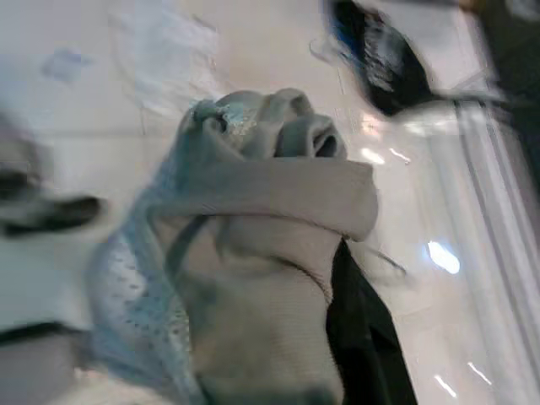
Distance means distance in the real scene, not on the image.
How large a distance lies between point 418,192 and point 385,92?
30.1cm

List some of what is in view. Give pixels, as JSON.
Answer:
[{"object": "garment", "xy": [252, 245]}]

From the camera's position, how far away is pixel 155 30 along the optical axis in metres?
0.790

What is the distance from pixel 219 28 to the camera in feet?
2.884

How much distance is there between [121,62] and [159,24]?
12.5 cm

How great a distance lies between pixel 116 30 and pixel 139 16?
0.213ft

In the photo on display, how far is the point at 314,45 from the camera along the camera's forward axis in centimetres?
96.5

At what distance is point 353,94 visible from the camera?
38.15 inches

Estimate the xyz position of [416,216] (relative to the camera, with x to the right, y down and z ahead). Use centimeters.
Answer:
(40.0, 4.8, 93.7)

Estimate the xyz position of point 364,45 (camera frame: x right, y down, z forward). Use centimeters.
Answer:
(27.2, -44.2, 98.3)

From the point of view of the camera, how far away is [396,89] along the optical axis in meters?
0.979

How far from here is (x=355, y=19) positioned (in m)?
1.000

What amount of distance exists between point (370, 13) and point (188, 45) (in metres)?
0.566

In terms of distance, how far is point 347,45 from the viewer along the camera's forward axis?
1001 millimetres

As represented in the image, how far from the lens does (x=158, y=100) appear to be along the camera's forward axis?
79.0 centimetres
